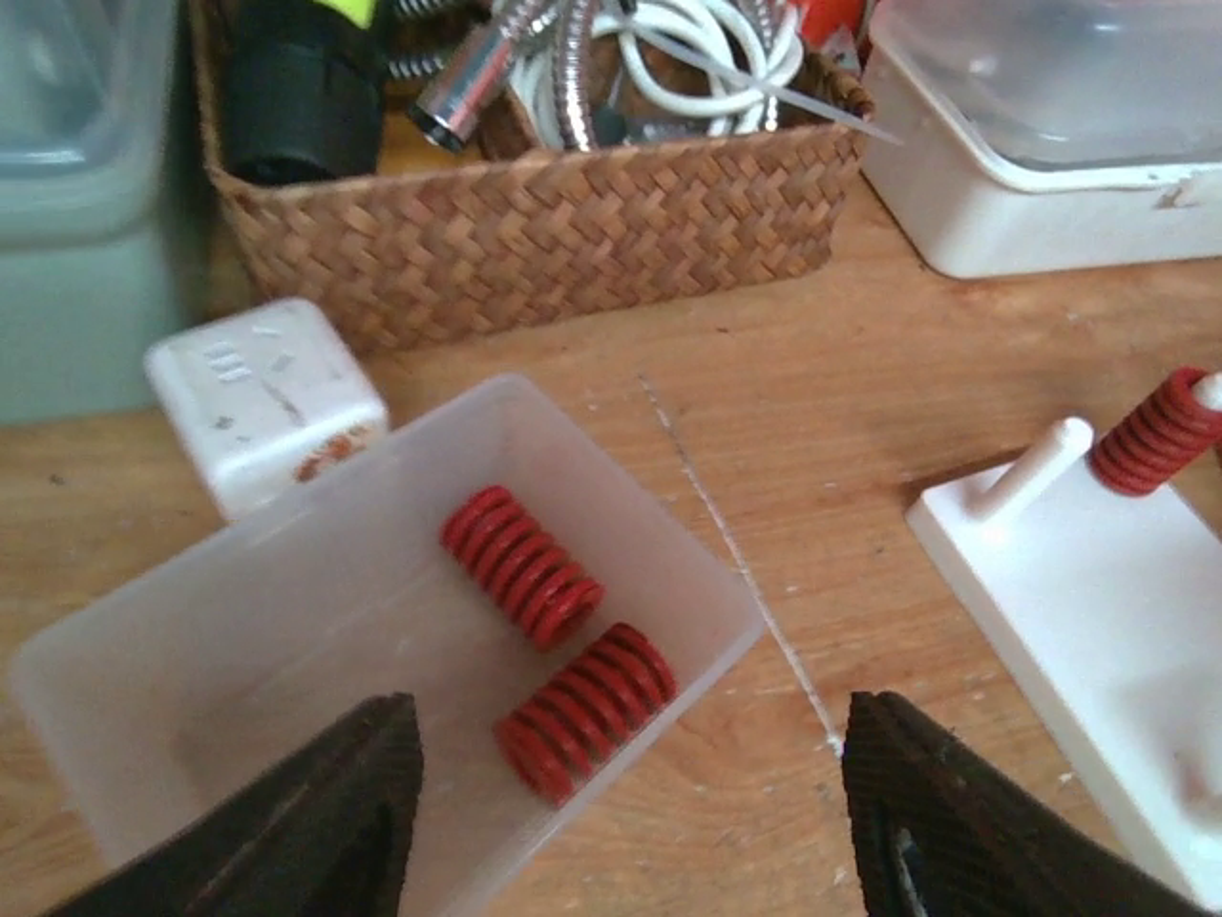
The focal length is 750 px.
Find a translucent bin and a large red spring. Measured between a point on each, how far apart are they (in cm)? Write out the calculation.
Translucent bin: at (172, 688), depth ≈ 20.4 cm
Large red spring: at (1169, 428), depth ≈ 28.7 cm
Difference in the image plane ≈ 34.7 cm
Depth difference = 28.7 - 20.4 = 8.3 cm
Distance = √(difference in the image plane² + depth difference²) = √(34.7² + 8.3²) = 35.7 cm
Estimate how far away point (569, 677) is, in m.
0.220
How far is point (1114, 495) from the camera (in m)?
0.315
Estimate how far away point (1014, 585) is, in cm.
28.1
